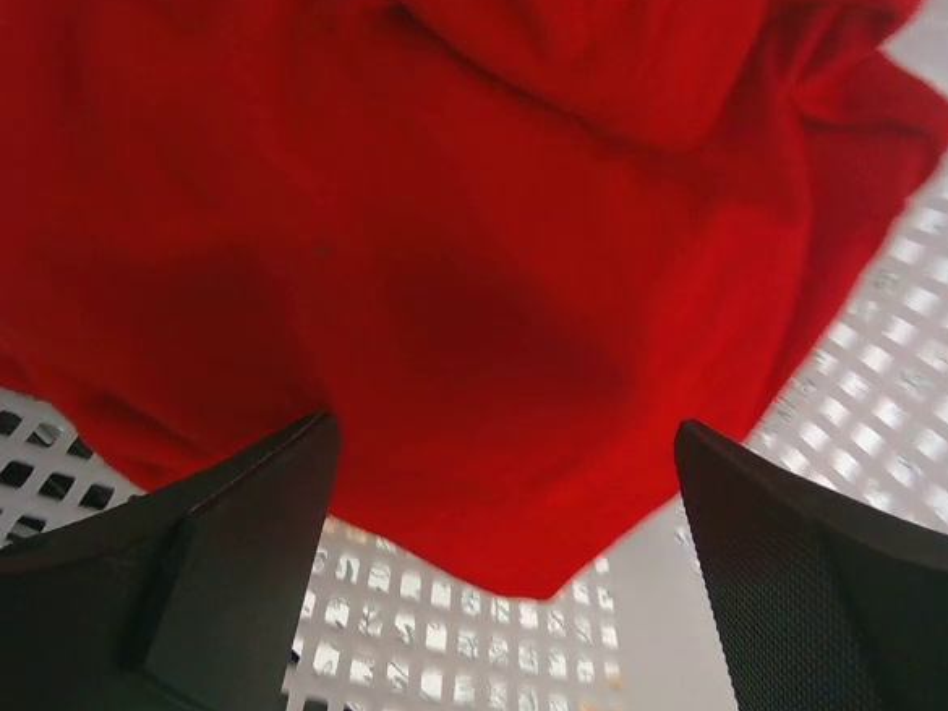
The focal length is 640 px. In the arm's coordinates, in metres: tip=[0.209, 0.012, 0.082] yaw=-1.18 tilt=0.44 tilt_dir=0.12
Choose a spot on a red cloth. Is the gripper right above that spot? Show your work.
Red cloth: pixel (520, 217)
Going straight down, the gripper lands at: (494, 406)
Gap right in the picture ≈ 0.007 m
Gap up in the picture ≈ 0.047 m
Picture right, in the arm's axes = (cos(yaw), sin(yaw)) = (cos(-1.18), sin(-1.18)) = (0.381, -0.925)
Picture up, in the arm's axes = (-sin(yaw), cos(yaw)) = (0.925, 0.381)
Move = gap right · picture right + gap up · picture up = 0.007 · (0.381, -0.925) + 0.047 · (0.925, 0.381) = (0.046, 0.011) m
New position = tip + move = (0.209, 0.012) + (0.046, 0.011) = (0.255, 0.023) m
Distance to move = √(0.046² + 0.011²) = 0.047 m
Lined up (within 0.02 m)? 0.047 ≥ 0.02, so no
